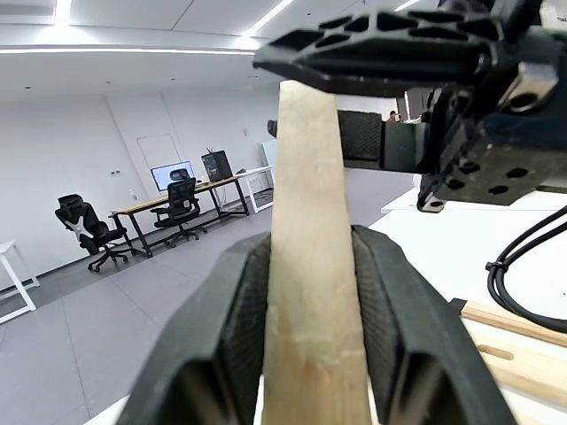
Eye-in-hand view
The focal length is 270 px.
camera range to point (326, 204) (cm) = 9
camera range to point (546, 104) (cm) = 10
camera range to point (322, 379) (cm) = 7
camera range to point (230, 323) (cm) = 6
camera range to point (392, 53) (cm) = 9
camera range to point (337, 267) (cm) = 8
point (242, 392) distance from viewpoint (cm) = 6
